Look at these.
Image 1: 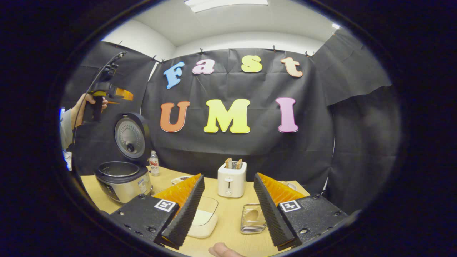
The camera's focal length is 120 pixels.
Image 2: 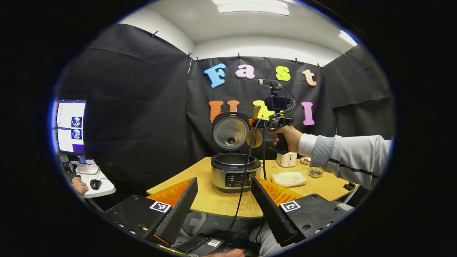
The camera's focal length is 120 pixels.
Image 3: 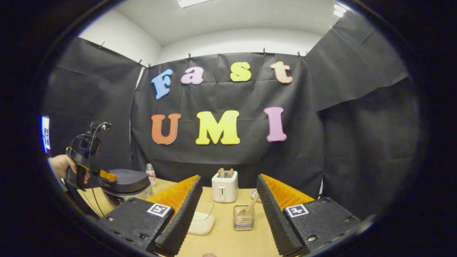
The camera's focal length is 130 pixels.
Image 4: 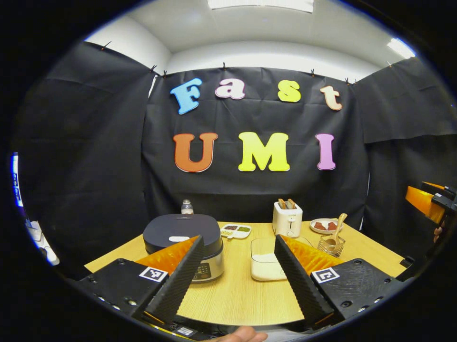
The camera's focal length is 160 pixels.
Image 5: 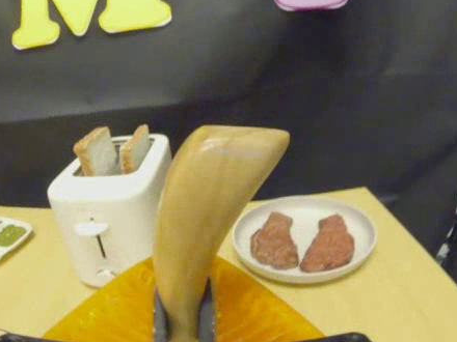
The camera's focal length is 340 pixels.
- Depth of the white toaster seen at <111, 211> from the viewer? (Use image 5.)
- 33.1 cm
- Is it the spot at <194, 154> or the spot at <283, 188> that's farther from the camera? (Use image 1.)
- the spot at <194, 154>
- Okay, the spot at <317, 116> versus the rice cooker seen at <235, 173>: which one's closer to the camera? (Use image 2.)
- the rice cooker seen at <235, 173>
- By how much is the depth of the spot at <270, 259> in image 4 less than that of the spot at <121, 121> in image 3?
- 48.8 cm
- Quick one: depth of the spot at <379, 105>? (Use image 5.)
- 69.3 cm
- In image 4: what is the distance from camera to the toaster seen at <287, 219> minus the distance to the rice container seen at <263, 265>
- 23.8 cm
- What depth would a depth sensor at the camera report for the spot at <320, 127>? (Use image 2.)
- 98.7 cm
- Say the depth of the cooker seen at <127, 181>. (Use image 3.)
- 31.5 cm
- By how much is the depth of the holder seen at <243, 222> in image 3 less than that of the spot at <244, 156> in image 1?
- 48.8 cm
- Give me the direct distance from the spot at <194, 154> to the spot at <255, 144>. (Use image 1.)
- 46.6 cm
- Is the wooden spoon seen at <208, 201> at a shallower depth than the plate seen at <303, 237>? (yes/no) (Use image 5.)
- yes
